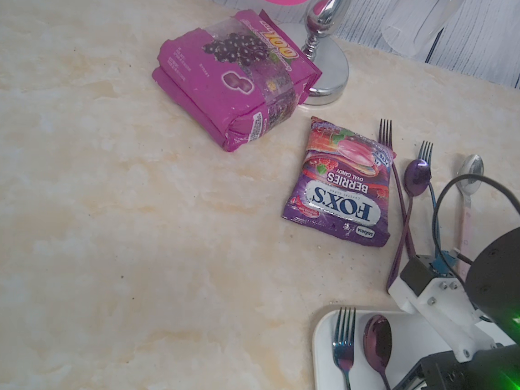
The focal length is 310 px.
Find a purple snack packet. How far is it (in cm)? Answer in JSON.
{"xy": [233, 70], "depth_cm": 34.2}
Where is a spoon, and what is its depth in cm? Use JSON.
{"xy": [379, 334], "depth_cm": 31.1}
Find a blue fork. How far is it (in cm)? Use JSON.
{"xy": [345, 325], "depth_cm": 31.7}
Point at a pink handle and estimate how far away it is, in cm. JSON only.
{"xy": [466, 201], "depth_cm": 45.2}
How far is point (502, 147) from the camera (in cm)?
53.7
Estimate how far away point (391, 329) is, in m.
0.34
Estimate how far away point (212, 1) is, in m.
0.50
